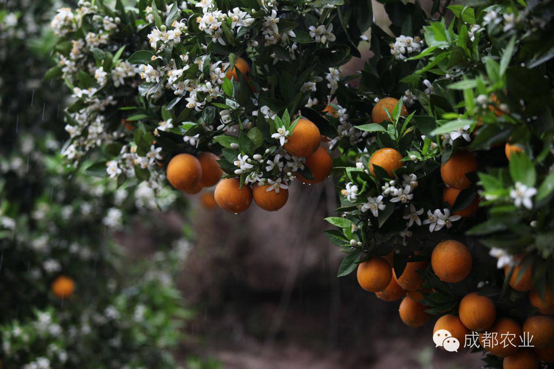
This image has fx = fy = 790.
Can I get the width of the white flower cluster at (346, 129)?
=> 0.2 ft.
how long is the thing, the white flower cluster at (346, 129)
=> 0.3 ft.
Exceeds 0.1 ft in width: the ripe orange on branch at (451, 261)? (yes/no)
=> Yes.
